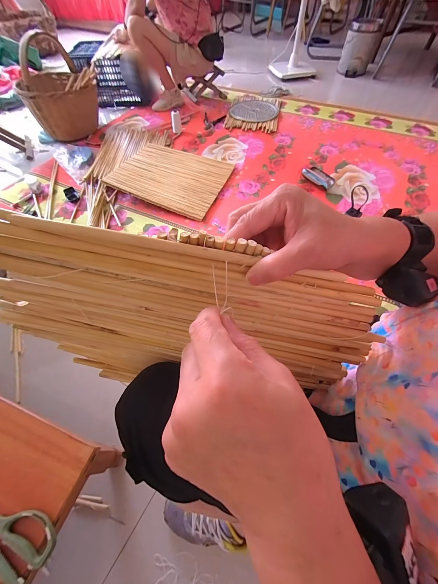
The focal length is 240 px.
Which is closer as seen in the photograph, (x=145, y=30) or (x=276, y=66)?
(x=145, y=30)

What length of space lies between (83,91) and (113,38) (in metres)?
0.509

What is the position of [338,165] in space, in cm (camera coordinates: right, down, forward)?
(61.7, -65.4, 123.5)

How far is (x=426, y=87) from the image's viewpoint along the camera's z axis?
1.773 metres

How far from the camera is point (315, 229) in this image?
183 mm

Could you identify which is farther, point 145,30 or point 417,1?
point 417,1

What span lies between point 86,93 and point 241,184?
3.054ft

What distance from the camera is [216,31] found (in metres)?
1.381

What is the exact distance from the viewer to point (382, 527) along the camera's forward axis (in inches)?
5.66

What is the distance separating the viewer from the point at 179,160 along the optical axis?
120.9 centimetres

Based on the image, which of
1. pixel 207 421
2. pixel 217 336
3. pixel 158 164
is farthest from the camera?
pixel 158 164

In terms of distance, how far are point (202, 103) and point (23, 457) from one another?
196.9 centimetres

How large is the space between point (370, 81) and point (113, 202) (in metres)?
2.135

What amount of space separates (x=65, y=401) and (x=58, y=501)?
0.520 m

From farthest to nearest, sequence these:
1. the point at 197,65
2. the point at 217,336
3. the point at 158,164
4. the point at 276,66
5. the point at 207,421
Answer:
1. the point at 276,66
2. the point at 197,65
3. the point at 158,164
4. the point at 217,336
5. the point at 207,421

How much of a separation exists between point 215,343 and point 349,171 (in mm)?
1421

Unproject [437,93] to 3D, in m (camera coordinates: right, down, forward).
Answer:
(1.541, -1.397, 1.688)

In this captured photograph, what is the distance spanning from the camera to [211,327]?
0.134 metres

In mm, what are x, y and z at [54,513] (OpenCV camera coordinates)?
(-249, 336, 364)

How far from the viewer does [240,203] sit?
3.581 feet

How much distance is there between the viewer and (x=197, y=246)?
0.598ft

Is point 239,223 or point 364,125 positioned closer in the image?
point 239,223

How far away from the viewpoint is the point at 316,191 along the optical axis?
3.666 ft
